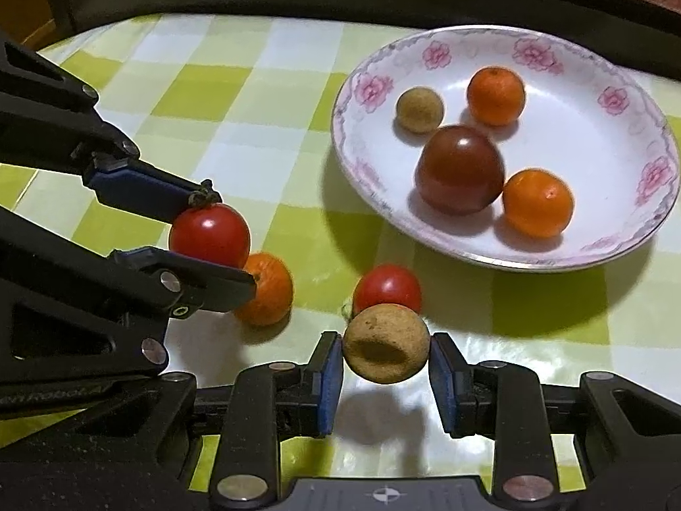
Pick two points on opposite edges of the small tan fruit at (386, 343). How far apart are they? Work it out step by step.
Real span ≈ 2.5 cm
Opposite edges: (386, 303), (386, 384)
Span in the image = 384 - 303 = 81 px
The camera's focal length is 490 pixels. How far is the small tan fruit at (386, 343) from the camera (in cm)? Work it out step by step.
Depth = focal length * real span / span in the image = 490 * 2.5 / 81 = 15.1 cm
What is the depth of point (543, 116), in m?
0.28
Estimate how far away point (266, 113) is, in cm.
29.0
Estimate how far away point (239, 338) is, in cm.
20.2
